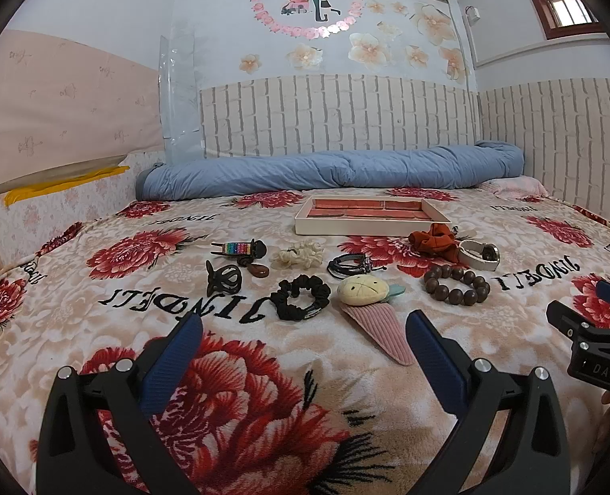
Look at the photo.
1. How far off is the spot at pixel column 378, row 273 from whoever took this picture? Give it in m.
0.346m
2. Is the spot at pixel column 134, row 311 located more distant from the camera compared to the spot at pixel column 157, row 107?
no
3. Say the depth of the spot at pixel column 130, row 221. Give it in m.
0.733m
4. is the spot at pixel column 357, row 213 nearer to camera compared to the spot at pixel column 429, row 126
yes
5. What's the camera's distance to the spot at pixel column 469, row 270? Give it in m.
0.331m
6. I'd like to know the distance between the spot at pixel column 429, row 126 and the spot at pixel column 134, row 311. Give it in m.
1.657m
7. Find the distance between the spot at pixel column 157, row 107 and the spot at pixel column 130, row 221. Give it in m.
0.836m
